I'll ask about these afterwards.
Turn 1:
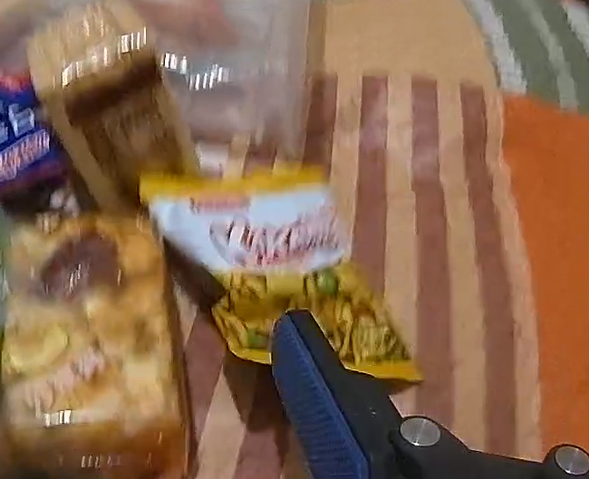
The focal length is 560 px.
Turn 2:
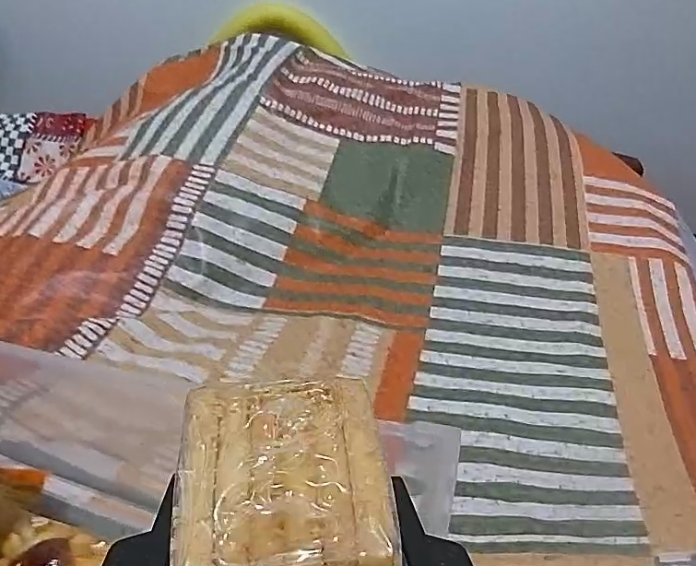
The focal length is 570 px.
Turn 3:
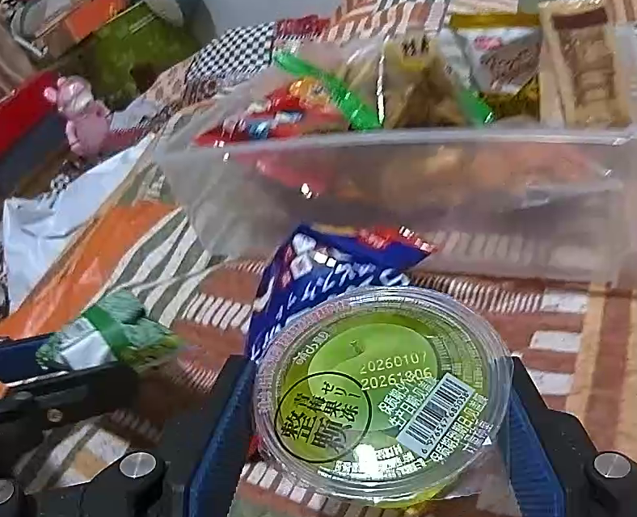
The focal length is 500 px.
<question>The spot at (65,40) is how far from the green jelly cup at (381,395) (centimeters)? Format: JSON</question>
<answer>{"result_cm": 169.4}</answer>
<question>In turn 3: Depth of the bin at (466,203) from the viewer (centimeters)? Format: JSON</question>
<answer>{"result_cm": 19.5}</answer>
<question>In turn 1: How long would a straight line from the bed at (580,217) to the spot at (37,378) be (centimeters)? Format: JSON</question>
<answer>{"result_cm": 21.4}</answer>
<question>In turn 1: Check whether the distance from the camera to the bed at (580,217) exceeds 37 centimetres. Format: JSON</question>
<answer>{"result": false}</answer>
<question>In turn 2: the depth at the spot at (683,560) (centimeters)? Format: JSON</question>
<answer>{"result_cm": 18.8}</answer>
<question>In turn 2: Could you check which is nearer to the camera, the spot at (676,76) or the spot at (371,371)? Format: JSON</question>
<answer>{"result": "spot at (371,371)"}</answer>
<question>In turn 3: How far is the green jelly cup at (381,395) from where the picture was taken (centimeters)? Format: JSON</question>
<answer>{"result_cm": 10.7}</answer>
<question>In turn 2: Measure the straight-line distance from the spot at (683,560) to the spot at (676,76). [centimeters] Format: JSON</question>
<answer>{"result_cm": 144.7}</answer>
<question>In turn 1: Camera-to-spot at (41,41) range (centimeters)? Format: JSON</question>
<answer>{"result_cm": 16.1}</answer>
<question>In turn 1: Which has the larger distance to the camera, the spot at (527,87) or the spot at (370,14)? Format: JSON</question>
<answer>{"result": "spot at (370,14)"}</answer>
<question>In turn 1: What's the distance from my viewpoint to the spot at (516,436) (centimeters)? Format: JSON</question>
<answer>{"result_cm": 15.6}</answer>
